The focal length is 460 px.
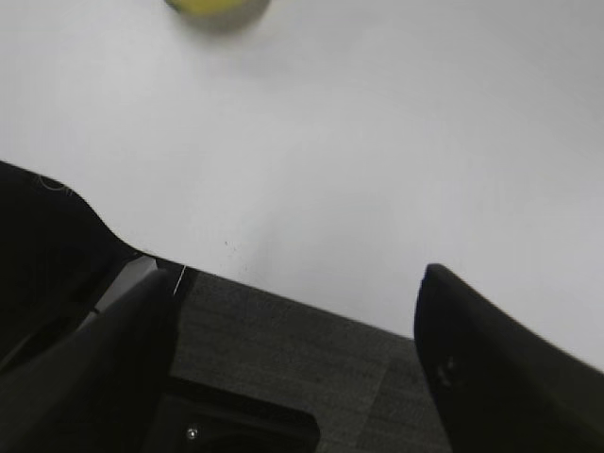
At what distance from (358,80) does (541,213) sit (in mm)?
150

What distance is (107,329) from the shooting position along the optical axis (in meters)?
0.087

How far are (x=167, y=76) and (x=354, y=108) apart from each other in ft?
0.359

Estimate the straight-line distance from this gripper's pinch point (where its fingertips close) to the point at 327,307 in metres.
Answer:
0.179

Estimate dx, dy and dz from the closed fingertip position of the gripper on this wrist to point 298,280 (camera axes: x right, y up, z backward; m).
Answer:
(-0.002, -0.019, -0.168)

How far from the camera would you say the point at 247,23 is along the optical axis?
0.865 feet

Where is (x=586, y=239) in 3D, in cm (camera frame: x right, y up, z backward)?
(19.0, -2.0, -31.4)

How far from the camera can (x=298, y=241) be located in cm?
28.5

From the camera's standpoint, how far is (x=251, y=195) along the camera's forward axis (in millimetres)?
277

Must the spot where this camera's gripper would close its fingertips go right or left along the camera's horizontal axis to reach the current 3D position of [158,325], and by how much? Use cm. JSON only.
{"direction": "left", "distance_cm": 3.2}

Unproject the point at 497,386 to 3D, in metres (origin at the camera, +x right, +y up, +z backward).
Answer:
(0.033, -0.031, -0.081)

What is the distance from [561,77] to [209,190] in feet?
0.759

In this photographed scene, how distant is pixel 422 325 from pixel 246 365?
1121mm

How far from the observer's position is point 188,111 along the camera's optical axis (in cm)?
26.6

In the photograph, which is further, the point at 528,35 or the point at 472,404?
the point at 528,35

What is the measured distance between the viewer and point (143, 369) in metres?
0.098

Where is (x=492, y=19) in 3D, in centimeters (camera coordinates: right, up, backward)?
(11.4, 11.6, -28.4)

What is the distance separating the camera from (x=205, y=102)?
0.267 metres

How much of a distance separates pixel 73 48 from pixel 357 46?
0.521 feet

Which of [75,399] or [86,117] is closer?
[75,399]

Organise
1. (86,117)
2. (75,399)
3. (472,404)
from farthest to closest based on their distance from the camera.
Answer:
1. (86,117)
2. (472,404)
3. (75,399)

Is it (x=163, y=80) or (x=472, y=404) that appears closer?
(x=472, y=404)

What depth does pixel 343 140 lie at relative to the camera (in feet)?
0.921

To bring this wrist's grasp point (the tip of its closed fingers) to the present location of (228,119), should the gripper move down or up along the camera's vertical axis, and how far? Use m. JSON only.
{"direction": "up", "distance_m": 0.078}

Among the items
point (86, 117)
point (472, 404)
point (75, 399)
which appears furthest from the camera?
point (86, 117)

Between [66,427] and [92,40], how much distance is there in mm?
241

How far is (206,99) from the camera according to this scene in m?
0.266
